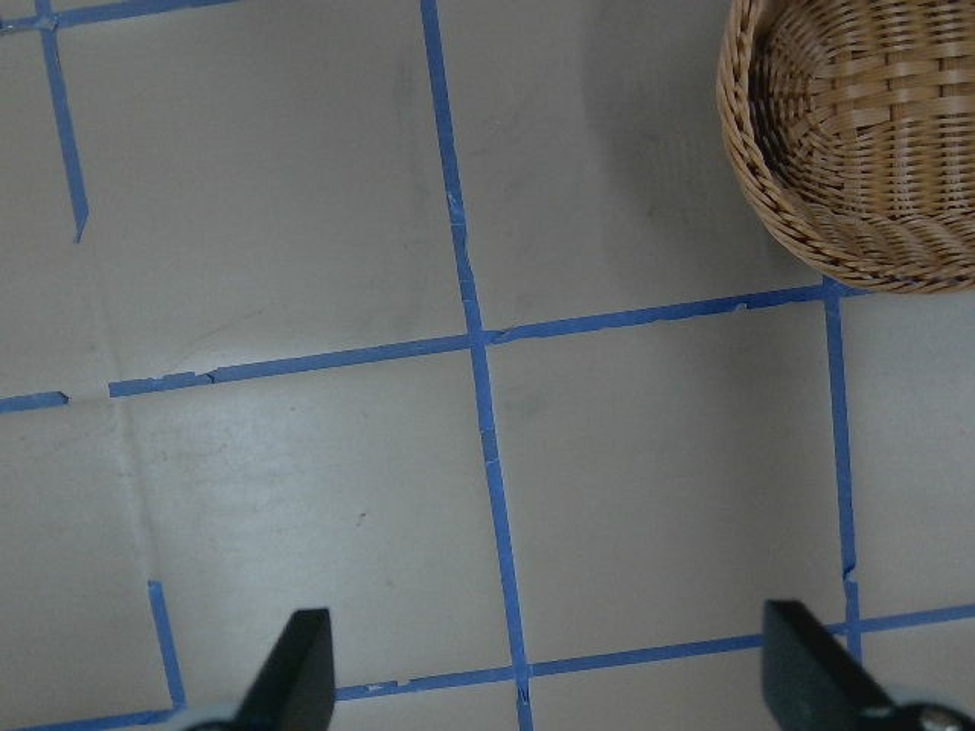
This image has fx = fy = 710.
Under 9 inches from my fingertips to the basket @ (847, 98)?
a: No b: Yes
a

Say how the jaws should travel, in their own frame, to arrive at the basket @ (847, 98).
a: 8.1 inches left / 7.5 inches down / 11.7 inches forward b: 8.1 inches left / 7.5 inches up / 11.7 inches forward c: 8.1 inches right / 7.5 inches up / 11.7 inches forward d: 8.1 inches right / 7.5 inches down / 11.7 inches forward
c

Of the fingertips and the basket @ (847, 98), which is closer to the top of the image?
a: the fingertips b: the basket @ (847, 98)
b

